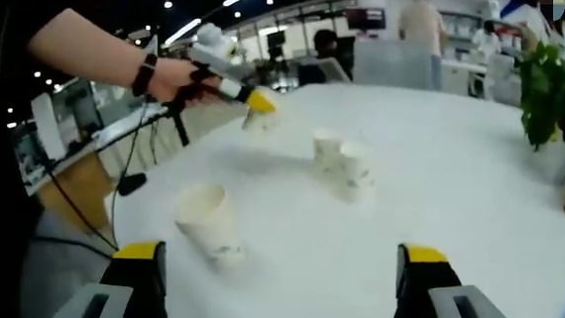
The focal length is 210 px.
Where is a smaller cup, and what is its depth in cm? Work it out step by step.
Pixel: (326, 142)
Edge pixels: (327, 130), (327, 172)
Apparent size = 172 - 130 = 42 px
Actual size ~ 7.6 cm
Distance = focal length * actual size / apparent size = 210 * 7.6 / 42 = 38.0 cm
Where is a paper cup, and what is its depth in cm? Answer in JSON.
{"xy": [199, 224], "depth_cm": 19.5}
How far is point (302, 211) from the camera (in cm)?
32.5
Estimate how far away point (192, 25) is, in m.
4.617
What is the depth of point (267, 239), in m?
0.285
